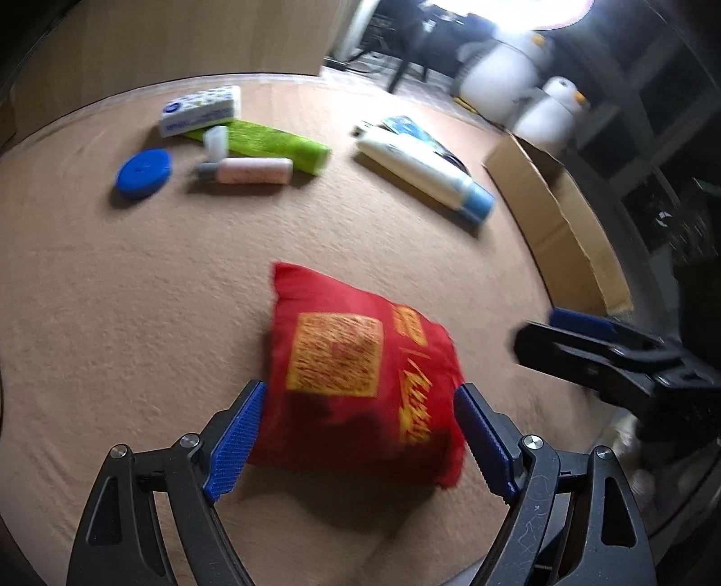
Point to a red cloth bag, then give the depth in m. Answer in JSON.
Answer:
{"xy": [356, 378], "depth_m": 0.112}

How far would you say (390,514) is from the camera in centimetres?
13.2

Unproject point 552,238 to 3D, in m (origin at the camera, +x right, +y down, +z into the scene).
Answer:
(0.211, -0.076, 0.248)

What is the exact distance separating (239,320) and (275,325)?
0.125ft

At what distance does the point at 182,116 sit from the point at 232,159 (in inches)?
3.22

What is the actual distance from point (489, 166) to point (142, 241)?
0.397m

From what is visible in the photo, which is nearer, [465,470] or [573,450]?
[465,470]

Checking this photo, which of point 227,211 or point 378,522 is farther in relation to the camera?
point 227,211

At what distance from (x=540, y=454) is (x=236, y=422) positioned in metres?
0.101

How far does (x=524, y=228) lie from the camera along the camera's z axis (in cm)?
28.5

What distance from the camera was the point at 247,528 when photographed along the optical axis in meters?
0.104

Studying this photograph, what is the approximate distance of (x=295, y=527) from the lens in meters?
0.114

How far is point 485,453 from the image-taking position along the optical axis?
0.079 m

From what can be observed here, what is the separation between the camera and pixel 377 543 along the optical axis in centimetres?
12.2

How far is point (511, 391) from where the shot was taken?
0.642ft

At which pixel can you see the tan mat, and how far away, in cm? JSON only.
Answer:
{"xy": [135, 315], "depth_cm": 12.6}

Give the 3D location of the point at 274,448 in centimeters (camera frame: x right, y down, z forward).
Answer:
(-3.9, 6.3, 10.8)

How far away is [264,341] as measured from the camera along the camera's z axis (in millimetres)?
150

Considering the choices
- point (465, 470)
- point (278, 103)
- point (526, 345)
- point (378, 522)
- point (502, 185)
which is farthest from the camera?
point (502, 185)
